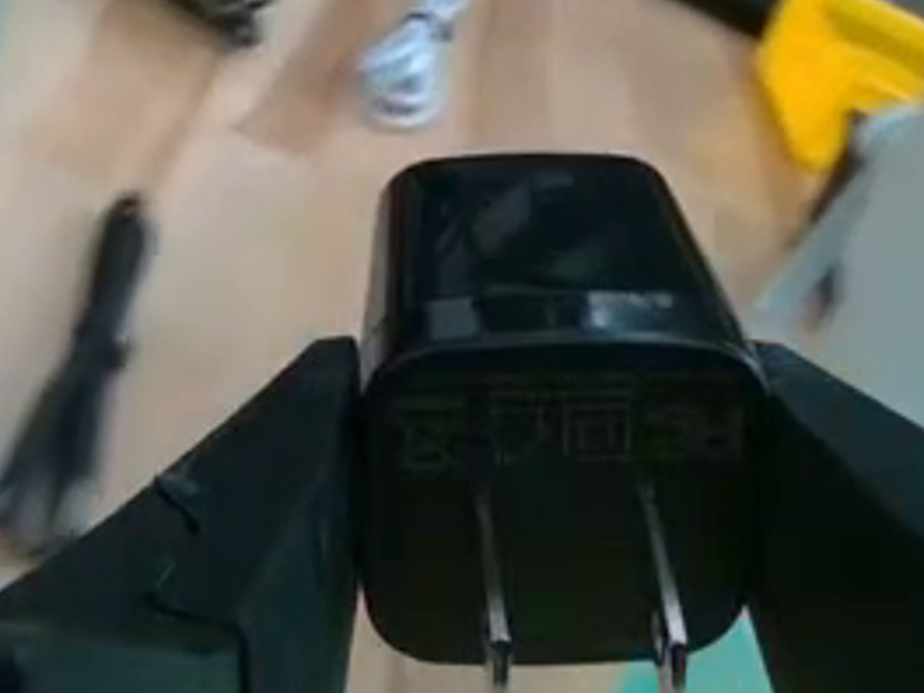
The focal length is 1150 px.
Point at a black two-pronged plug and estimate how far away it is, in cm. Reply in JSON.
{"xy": [561, 442], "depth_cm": 8.7}
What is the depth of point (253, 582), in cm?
6.4
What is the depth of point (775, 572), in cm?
9.5
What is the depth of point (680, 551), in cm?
9.0
